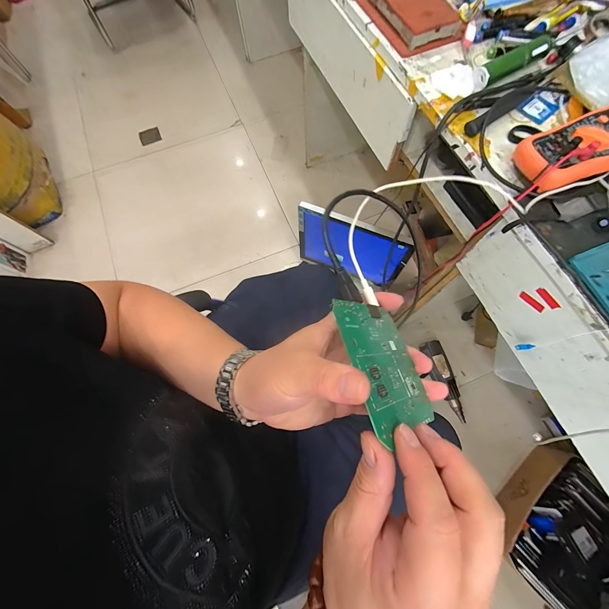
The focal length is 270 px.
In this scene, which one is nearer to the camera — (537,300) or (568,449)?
(537,300)

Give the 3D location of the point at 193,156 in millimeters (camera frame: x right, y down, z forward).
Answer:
(-621, -830, 1532)

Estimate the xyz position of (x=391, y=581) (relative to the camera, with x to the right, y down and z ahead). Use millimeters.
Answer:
(43, 137, 135)

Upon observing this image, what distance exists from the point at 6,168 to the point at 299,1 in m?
1.33

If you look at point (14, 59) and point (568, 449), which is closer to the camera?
point (568, 449)

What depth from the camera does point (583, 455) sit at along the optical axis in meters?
0.47

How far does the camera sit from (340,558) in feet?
0.52

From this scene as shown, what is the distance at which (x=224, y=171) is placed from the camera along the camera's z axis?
1586 mm

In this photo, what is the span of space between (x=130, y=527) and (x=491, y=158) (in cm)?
61.2

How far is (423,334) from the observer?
1.12 meters

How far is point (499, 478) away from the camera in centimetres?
98.8

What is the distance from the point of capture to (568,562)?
28.82 inches

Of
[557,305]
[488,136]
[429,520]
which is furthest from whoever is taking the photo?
[488,136]

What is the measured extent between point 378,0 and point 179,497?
0.83 meters

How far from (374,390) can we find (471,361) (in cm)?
110.6

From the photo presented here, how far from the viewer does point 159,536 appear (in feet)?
0.65

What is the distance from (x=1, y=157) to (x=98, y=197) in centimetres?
35.5

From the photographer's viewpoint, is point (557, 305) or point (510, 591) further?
point (510, 591)

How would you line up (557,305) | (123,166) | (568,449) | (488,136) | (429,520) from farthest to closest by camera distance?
1. (123,166)
2. (568,449)
3. (488,136)
4. (557,305)
5. (429,520)

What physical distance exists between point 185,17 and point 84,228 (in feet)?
5.62

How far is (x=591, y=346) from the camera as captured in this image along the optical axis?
371 millimetres

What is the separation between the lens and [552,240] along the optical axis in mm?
369

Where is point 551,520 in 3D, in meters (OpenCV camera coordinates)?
(0.712, 0.622, 0.787)
